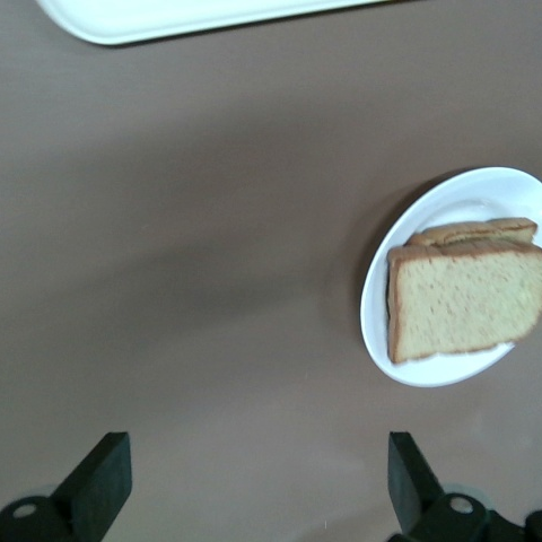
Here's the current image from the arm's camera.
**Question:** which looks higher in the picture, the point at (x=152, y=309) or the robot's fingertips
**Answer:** the point at (x=152, y=309)

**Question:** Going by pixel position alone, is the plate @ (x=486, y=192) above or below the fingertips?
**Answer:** above

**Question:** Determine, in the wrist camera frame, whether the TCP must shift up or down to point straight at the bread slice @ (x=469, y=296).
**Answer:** up

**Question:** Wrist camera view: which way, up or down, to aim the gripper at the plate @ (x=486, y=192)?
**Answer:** up

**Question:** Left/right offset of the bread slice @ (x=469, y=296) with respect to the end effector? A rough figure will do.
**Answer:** 164 millimeters to the right

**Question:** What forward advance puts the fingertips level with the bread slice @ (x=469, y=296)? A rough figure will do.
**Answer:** roughly 211 millimeters

